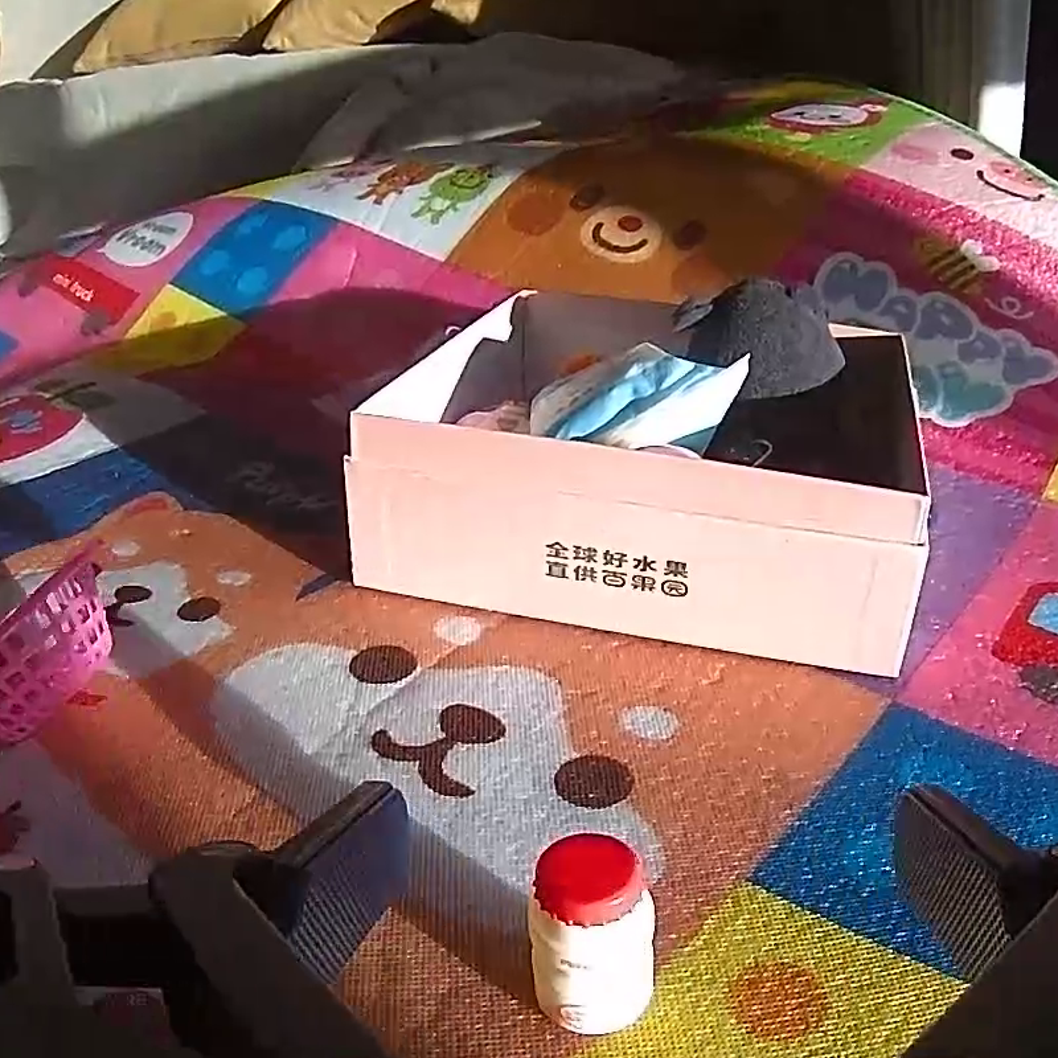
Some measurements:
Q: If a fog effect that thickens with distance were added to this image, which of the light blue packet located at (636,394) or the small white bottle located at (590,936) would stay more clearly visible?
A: the small white bottle
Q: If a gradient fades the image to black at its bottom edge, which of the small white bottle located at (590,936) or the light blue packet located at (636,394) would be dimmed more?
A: the small white bottle
